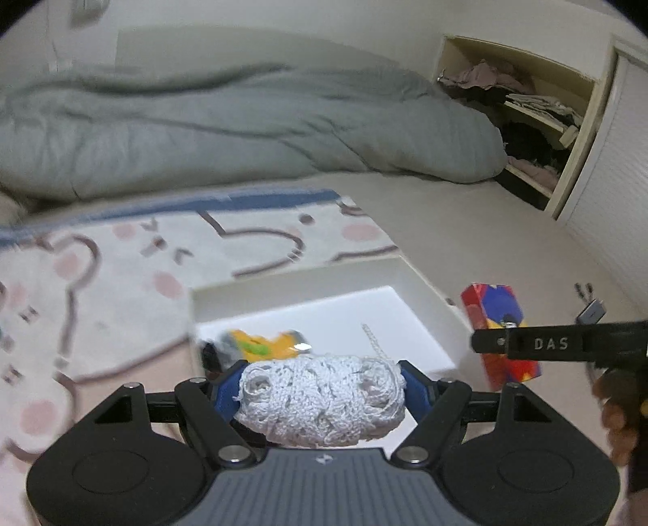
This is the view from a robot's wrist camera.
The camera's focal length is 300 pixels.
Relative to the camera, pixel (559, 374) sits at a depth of 14.1 inches.
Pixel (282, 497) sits 1.9 inches from the camera.
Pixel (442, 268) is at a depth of 19.9 inches.
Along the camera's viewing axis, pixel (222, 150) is 22.1 inches out.
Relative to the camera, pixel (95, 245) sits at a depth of 13.4 inches.
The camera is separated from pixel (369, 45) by 37.1 inches.
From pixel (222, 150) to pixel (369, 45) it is 36.9 inches.
